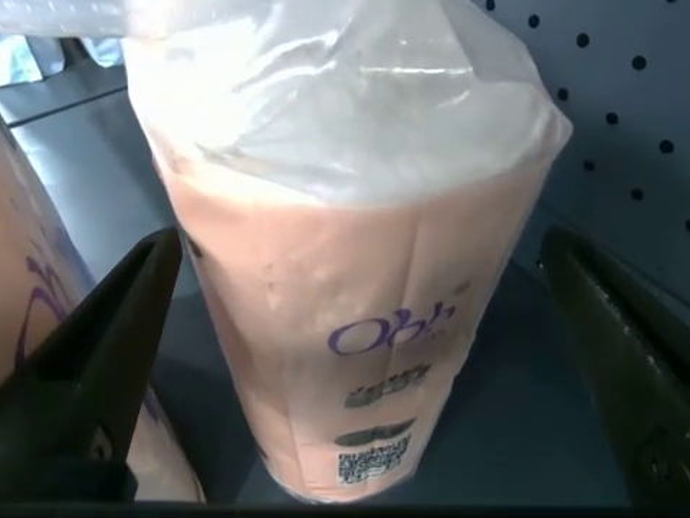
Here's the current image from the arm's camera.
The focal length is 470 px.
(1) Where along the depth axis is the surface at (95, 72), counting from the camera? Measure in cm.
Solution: It's 42.5 cm away.
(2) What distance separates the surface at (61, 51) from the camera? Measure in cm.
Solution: About 44.3 cm.
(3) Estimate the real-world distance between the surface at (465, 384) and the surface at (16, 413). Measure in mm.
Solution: Looks like 216 mm.
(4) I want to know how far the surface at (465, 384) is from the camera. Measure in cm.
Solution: That's 24.8 cm.
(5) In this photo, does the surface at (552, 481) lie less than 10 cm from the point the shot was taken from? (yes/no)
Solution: no
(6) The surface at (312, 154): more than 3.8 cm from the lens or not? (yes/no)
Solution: yes
